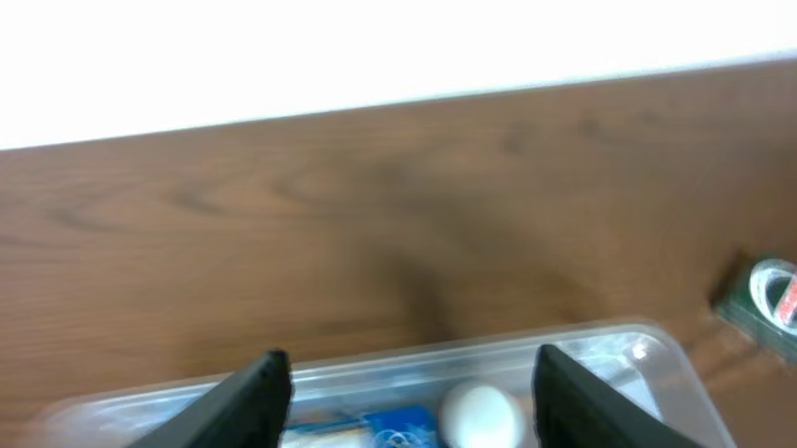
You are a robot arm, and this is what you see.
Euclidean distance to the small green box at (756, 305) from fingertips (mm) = 341
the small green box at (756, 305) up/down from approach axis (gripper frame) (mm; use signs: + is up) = -116
